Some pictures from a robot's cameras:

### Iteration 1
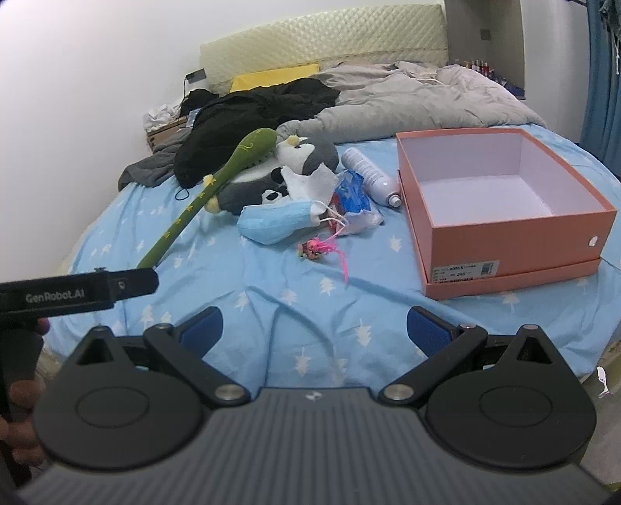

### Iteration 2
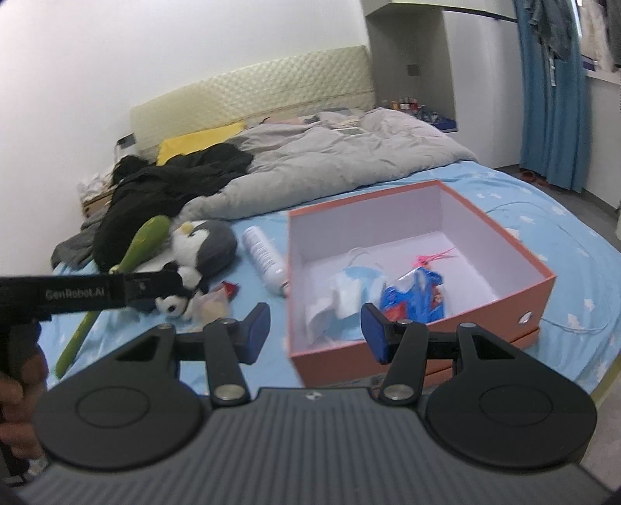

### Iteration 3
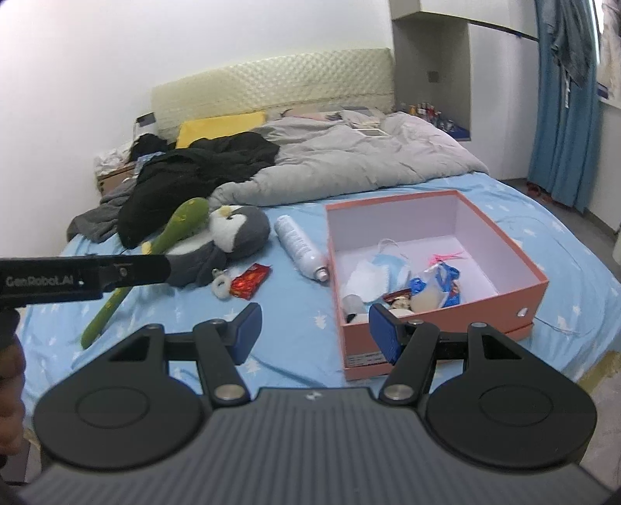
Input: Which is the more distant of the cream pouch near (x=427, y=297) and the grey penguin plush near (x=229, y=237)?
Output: the grey penguin plush
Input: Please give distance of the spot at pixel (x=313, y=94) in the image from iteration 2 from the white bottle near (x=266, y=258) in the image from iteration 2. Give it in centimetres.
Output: 166.9cm
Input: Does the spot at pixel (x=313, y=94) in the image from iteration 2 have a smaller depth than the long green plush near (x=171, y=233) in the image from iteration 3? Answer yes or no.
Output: no
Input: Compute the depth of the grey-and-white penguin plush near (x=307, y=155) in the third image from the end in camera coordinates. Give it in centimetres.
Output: 60.0cm
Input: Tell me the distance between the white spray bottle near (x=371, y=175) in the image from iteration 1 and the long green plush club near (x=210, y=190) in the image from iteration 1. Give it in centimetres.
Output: 33.2cm
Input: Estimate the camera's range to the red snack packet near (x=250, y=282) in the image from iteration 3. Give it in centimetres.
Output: 57.6cm
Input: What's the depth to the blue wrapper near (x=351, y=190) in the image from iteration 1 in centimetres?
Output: 51.9cm
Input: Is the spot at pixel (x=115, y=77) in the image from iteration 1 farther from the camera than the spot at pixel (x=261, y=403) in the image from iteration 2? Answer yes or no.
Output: yes
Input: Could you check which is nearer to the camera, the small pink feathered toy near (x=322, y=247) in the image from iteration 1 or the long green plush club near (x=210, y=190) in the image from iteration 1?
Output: the small pink feathered toy
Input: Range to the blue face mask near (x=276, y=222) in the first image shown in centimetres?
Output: 49.4cm
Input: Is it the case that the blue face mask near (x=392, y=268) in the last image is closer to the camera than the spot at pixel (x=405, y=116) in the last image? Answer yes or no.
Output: yes
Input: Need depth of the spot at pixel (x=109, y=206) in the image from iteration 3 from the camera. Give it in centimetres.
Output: 99.9cm
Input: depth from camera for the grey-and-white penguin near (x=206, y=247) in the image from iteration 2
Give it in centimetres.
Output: 55.0cm
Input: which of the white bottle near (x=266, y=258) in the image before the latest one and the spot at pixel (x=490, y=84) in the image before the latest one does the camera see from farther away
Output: the spot at pixel (x=490, y=84) in the image before the latest one
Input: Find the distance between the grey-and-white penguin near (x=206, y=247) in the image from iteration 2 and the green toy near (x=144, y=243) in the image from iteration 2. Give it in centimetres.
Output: 13.3cm
